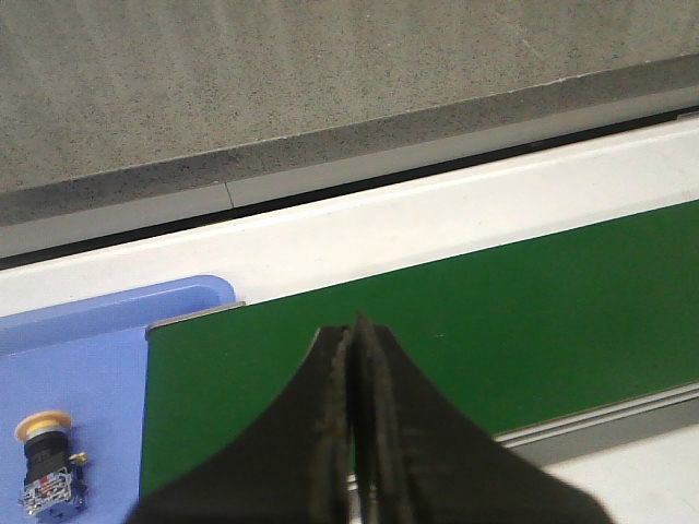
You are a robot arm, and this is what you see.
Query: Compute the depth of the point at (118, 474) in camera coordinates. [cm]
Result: 40.7 centimetres
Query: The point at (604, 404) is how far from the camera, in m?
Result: 0.338 metres
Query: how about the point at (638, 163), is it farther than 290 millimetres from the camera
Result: Yep
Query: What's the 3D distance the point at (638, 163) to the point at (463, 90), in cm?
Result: 21.5 centimetres
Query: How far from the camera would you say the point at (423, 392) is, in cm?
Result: 8.3 centimetres
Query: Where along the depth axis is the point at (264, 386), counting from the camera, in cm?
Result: 37.0 centimetres
